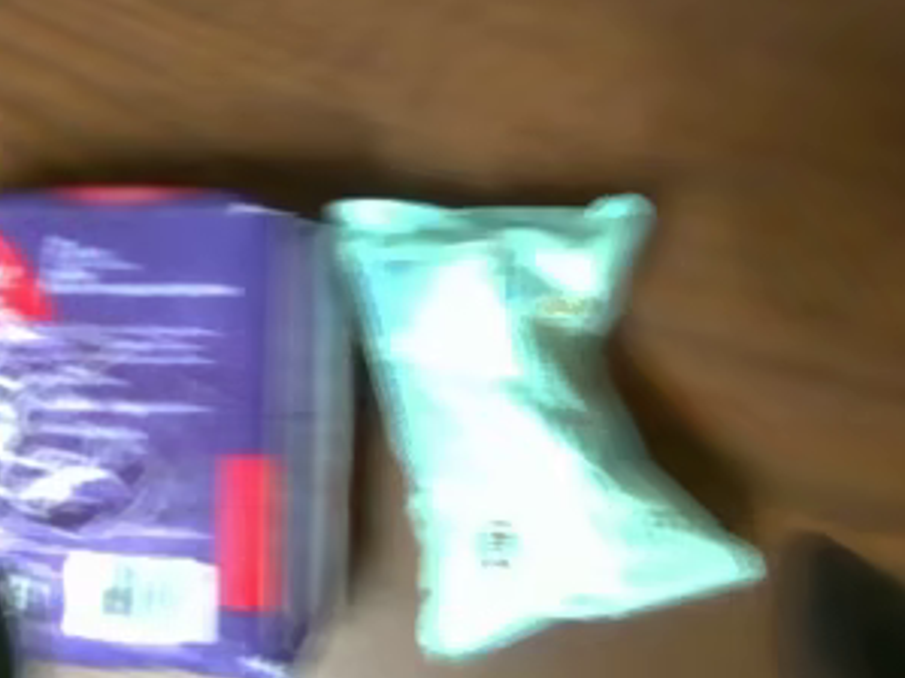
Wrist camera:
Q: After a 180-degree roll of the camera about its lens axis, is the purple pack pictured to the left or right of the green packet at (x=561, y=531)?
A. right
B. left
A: A. right
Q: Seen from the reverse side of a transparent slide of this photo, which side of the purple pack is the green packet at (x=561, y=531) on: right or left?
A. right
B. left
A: B. left
